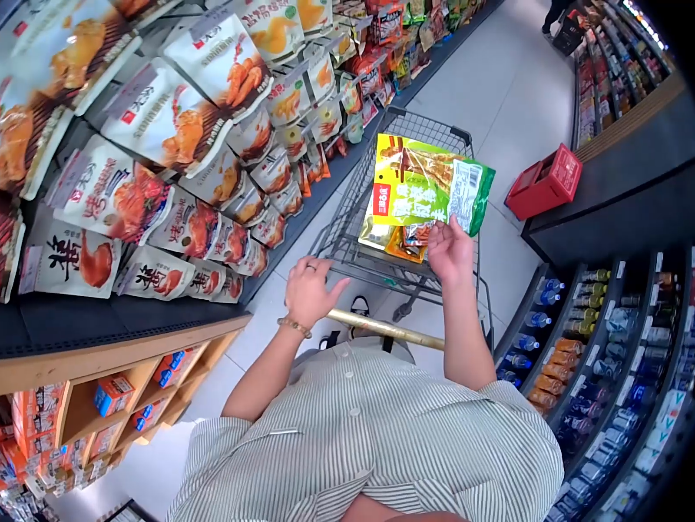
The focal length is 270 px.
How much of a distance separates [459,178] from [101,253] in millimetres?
784

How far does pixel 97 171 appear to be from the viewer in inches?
11.65

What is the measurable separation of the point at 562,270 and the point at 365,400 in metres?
1.640

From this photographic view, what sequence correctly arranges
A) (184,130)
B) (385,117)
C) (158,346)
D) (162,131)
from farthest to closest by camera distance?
(385,117) → (158,346) → (184,130) → (162,131)

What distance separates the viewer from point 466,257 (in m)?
0.456

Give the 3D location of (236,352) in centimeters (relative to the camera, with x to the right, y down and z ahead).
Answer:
(-69.9, 59.2, 154.0)

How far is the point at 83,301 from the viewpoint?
431 mm

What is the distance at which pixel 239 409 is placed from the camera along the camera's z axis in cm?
37.3

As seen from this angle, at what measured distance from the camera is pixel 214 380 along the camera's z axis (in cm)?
149.7

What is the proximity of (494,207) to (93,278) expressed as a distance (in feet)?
6.955

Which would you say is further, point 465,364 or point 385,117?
point 385,117

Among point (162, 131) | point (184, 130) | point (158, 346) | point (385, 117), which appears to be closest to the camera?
point (162, 131)

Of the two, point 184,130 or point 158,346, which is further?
point 158,346

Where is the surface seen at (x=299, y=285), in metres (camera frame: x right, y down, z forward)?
(-0.093, 0.047, 0.512)

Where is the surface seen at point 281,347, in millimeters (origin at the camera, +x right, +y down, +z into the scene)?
(-120, 161, 464)

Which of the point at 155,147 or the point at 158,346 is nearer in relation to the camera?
the point at 155,147

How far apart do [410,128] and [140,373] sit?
4.481 ft

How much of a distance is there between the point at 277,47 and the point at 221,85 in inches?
8.38

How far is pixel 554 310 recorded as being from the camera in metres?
1.223

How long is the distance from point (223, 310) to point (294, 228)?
23.74 inches

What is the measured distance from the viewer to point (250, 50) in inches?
16.32

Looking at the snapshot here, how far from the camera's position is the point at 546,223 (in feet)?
4.448

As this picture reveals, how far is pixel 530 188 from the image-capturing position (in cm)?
134.9
